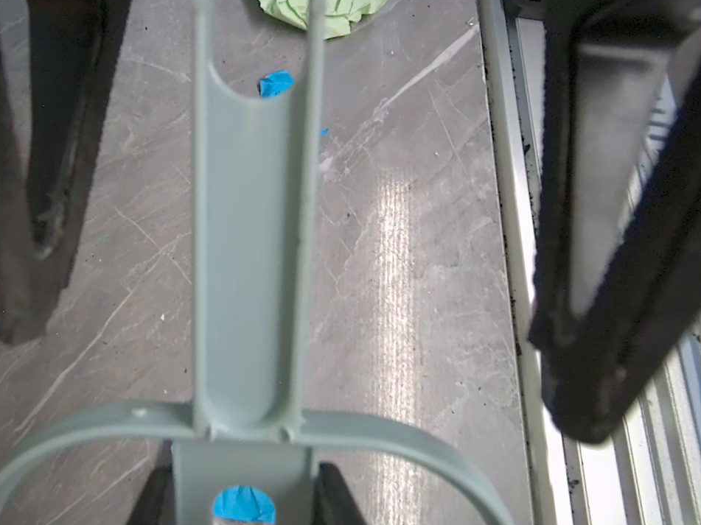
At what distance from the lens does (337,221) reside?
1.001 ft

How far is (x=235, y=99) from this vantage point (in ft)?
0.23

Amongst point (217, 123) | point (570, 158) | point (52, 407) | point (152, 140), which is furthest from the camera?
point (152, 140)

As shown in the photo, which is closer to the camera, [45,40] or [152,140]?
[45,40]

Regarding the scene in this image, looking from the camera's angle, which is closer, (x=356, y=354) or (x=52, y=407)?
(x=52, y=407)

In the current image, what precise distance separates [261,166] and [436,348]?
0.24m

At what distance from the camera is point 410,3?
0.37 meters

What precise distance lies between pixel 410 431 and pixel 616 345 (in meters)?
0.04

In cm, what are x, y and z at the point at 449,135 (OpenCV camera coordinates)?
(6.2, -8.1, 34.5)

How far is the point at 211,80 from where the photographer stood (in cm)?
6.8

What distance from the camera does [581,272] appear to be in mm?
89

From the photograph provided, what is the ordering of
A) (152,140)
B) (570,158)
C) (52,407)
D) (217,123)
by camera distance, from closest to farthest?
(217,123), (570,158), (52,407), (152,140)

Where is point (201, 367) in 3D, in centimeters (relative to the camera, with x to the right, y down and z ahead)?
(-2.5, 1.6, 8.1)

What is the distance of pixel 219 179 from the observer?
73mm

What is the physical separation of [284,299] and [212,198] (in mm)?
19

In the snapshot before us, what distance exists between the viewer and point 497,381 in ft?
1.01

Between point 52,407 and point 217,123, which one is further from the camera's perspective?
point 52,407

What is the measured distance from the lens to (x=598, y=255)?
90mm

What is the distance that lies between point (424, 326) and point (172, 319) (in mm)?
143

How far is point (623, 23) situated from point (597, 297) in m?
0.04

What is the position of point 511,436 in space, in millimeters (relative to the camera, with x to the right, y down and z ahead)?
(81, 85, 301)

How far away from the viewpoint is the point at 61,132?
82mm

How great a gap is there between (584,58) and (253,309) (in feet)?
0.23
